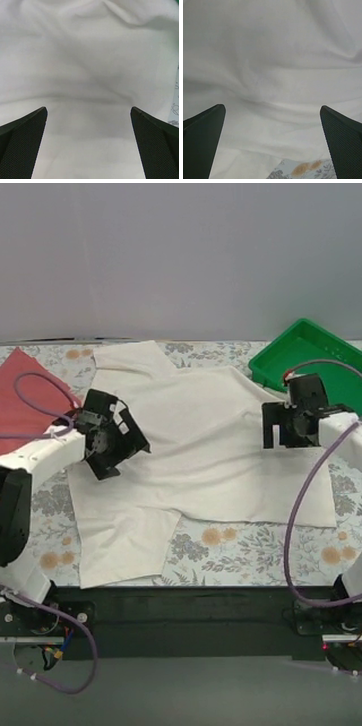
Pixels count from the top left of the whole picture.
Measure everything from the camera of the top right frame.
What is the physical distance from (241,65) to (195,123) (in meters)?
0.079

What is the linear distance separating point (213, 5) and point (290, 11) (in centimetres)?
7.0

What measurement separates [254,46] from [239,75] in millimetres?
33

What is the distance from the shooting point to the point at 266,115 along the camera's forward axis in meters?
0.212

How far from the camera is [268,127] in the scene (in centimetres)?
22.5

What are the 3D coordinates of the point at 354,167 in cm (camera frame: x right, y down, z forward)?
(4.3, 4.1, 8.6)

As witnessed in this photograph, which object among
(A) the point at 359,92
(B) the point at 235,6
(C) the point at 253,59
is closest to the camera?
(B) the point at 235,6

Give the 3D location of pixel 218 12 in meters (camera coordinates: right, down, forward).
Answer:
(-0.043, -0.061, 0.131)

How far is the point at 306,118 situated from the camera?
0.251 meters

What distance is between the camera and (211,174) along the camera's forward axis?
225mm

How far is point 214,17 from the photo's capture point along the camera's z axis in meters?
0.132

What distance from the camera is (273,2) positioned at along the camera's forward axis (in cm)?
14.5

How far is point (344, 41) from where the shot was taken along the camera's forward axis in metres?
0.205

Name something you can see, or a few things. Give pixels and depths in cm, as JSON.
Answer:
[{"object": "cream-white t-shirt", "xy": [280, 62], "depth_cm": 18.0}]

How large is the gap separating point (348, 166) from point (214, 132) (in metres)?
0.094

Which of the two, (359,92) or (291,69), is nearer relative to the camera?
(291,69)

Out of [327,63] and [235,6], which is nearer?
[235,6]

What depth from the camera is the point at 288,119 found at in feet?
0.768
